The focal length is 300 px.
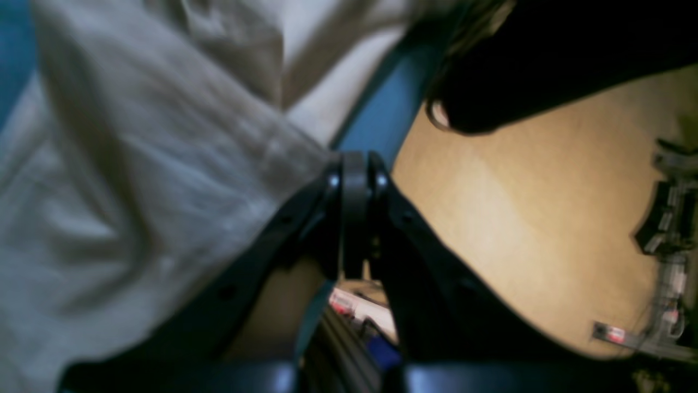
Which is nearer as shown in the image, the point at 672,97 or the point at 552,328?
the point at 552,328

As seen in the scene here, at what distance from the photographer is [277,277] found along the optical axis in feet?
0.232

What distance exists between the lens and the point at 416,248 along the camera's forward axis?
0.243 ft

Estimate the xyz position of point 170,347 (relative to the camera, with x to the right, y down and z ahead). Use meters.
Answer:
(-0.032, 0.026, 0.051)

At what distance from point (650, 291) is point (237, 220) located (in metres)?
1.987

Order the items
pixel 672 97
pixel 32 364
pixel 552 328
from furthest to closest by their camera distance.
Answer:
pixel 672 97, pixel 552 328, pixel 32 364

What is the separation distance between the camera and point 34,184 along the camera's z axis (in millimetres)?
142

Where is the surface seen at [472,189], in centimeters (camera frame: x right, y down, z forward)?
(46.1, -4.0, 116.1)

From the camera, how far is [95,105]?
0.470ft

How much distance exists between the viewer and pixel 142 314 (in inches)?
6.09

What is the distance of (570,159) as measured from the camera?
1.307 meters

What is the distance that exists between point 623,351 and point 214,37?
193.9 cm

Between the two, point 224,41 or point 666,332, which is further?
point 666,332

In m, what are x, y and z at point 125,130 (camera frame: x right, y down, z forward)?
(-0.112, -0.034, 0.144)

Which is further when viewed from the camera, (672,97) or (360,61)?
(672,97)

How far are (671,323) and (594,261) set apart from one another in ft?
1.751

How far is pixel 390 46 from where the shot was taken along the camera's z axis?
199 millimetres

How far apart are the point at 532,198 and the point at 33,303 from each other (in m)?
1.422

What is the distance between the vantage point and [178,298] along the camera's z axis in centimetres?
15.8

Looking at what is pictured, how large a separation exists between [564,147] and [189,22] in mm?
1535

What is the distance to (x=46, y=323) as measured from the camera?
0.143 m

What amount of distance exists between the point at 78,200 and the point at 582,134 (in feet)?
5.560

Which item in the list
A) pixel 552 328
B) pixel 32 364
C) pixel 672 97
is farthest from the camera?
pixel 672 97
